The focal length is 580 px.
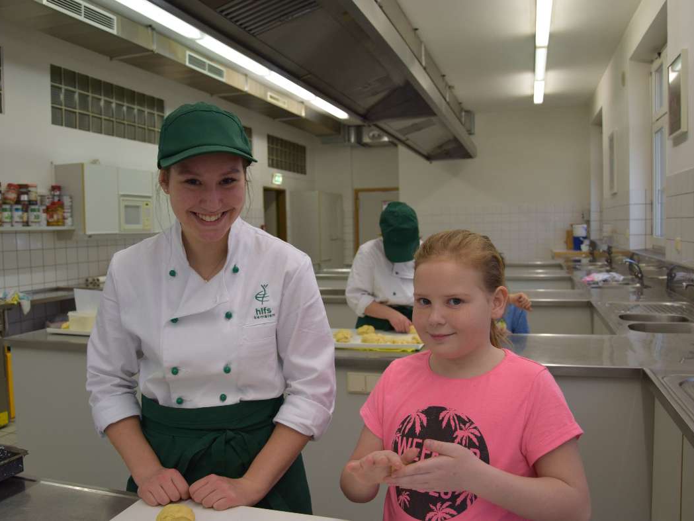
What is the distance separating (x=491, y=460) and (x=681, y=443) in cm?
88

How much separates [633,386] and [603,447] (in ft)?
0.78

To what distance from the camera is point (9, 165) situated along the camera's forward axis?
4.56 meters

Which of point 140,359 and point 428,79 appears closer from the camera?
point 140,359

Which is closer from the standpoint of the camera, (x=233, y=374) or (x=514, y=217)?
(x=233, y=374)

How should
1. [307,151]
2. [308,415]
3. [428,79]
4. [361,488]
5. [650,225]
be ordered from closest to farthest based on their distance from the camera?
[361,488]
[308,415]
[428,79]
[650,225]
[307,151]

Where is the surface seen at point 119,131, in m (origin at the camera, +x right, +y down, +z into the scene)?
(-2.23, -1.27, 5.64)

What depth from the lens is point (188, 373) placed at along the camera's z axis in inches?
49.3

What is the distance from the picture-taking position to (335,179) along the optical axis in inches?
390

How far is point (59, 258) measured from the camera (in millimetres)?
5039

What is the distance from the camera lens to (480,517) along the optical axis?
3.37 ft

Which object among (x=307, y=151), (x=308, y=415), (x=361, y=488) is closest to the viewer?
(x=361, y=488)

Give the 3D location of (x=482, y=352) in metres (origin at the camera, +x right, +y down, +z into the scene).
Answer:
(0.27, 0.18, 1.15)

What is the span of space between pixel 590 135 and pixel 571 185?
701 mm

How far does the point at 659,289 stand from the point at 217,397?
3705 millimetres

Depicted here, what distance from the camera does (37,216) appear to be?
453cm

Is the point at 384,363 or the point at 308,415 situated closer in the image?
the point at 308,415

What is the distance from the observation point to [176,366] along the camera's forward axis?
49.1 inches

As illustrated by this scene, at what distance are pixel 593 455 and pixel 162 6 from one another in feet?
6.67

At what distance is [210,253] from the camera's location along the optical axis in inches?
52.2

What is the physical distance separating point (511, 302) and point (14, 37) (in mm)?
4325

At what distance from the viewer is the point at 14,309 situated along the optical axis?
4.58 m

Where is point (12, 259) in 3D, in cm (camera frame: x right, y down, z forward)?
(-269, -1, 461)
